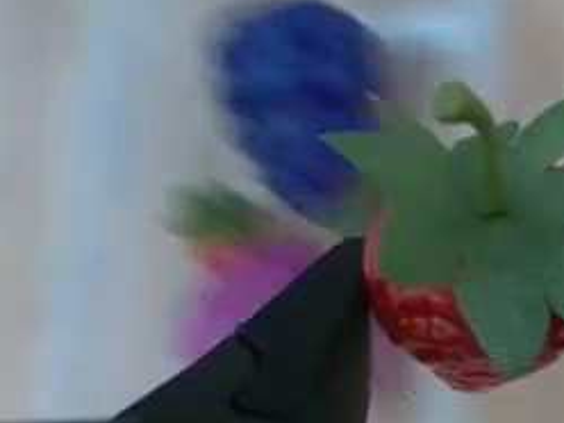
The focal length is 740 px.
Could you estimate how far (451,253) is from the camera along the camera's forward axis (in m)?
0.080

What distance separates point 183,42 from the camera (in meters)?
0.280

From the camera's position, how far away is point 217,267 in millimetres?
209

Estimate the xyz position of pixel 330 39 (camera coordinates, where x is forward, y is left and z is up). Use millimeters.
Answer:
(199, -14, 47)

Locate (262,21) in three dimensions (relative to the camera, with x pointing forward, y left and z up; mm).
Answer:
(200, 5, 51)

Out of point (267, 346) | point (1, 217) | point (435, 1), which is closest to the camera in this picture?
point (267, 346)

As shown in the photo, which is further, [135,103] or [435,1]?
[135,103]

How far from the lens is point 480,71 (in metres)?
0.213

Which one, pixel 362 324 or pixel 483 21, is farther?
pixel 483 21

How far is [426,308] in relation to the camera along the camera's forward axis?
8.1 cm

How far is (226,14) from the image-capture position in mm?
273

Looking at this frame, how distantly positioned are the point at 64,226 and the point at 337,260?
22.0 cm

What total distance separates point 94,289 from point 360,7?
0.140 metres

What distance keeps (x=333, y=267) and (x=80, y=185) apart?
22.0 centimetres

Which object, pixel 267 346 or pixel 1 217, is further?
pixel 1 217

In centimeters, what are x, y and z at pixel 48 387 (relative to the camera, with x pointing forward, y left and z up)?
(29.0, 8.1, -6.2)

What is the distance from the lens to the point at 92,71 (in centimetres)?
31.0

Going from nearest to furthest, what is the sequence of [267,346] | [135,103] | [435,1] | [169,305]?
[267,346]
[435,1]
[169,305]
[135,103]

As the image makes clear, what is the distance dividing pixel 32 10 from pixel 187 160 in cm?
12.3

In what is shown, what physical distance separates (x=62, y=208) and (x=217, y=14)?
0.097 m

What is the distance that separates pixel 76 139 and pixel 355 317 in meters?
0.242

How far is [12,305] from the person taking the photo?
1.013 feet

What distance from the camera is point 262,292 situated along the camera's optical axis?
19.4 centimetres
